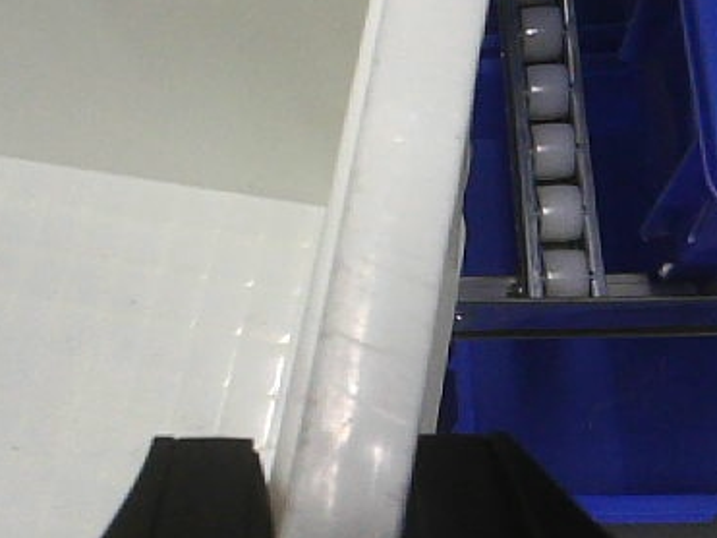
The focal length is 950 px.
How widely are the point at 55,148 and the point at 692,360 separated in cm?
77.3

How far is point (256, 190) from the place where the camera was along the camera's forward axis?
342 millimetres

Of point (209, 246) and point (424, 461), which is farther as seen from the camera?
point (209, 246)

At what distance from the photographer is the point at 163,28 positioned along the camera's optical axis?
25.0cm

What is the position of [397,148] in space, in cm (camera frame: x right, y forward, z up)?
(0.5, 11.3, 1.4)

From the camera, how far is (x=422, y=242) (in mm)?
111

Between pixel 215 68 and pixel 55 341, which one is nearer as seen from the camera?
pixel 215 68

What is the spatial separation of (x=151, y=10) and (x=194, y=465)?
0.17m

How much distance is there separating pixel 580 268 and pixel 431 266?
0.39m

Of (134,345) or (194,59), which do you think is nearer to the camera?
(194,59)

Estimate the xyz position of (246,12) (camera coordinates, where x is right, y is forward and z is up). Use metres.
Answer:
(-0.028, 0.235, 0.063)

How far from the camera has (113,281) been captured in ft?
1.12

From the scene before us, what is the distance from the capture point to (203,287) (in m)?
0.34

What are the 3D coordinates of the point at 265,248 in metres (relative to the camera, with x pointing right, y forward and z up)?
(-0.034, 0.346, 0.007)

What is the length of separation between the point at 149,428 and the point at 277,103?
12.8cm

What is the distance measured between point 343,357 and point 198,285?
23.8 centimetres

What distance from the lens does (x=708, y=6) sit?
0.35 meters

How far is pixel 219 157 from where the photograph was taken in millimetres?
320

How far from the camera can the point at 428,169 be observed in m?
0.11

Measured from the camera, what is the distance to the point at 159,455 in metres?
0.11

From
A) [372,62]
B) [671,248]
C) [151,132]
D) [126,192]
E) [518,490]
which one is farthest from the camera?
[671,248]

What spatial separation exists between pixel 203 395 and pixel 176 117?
9.9cm

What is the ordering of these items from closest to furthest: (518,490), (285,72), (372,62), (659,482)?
(518,490)
(372,62)
(285,72)
(659,482)
